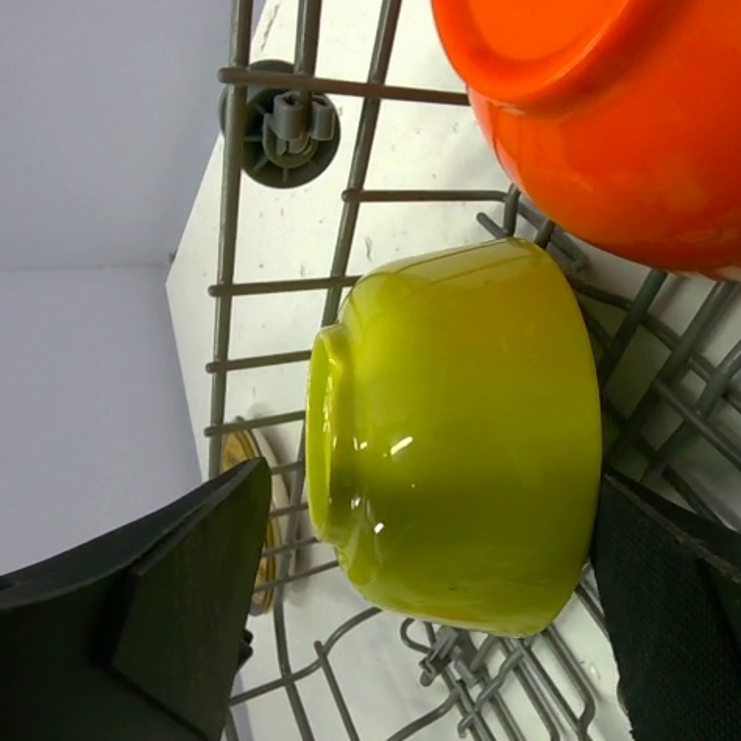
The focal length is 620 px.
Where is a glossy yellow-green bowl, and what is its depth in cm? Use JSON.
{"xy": [453, 409], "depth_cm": 11.6}
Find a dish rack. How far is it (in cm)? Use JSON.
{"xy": [691, 432], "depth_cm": 15.1}
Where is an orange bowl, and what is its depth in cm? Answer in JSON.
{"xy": [719, 136], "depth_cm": 8.5}
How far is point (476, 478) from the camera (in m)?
0.12
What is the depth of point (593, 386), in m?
0.12
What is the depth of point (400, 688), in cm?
33.9
